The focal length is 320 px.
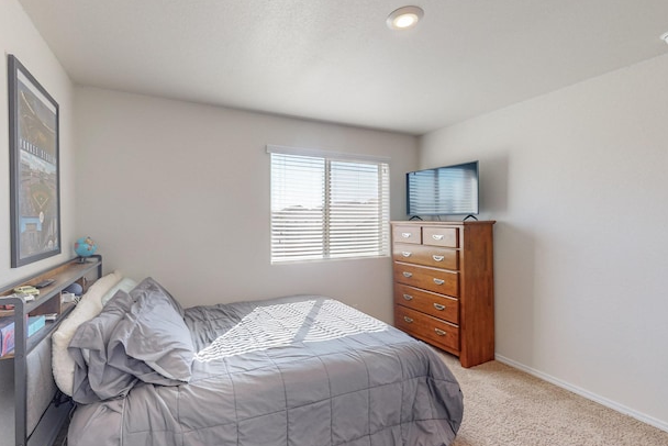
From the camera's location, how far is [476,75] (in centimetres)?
244

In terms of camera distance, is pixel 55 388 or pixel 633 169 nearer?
pixel 55 388

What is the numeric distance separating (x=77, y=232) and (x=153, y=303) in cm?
112

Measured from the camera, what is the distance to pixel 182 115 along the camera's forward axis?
9.77 ft

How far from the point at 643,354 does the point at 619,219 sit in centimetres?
94

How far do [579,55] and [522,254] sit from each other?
5.39ft

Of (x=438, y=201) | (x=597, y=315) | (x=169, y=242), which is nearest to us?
(x=597, y=315)

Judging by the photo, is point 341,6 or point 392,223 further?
point 392,223

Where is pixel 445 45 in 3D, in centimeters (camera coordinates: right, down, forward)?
(70, -112, 203)

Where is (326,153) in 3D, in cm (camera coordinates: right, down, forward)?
(-8, -78, 363)

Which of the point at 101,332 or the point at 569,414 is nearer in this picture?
the point at 101,332

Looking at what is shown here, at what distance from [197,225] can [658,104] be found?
365cm

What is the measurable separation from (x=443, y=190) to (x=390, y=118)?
0.96 metres

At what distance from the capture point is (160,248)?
290 cm

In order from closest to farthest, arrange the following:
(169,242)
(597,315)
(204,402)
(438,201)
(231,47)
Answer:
(204,402) → (231,47) → (597,315) → (169,242) → (438,201)

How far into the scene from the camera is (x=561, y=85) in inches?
102

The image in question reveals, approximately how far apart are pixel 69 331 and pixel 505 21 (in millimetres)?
2711

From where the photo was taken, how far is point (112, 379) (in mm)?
1515

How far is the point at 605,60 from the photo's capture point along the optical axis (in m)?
2.20

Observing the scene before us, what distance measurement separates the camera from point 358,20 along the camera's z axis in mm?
1776

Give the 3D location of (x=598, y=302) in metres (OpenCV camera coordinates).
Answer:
(2.02, 0.61, 2.45)

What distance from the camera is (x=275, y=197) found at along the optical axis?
340cm

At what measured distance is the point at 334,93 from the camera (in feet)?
9.21
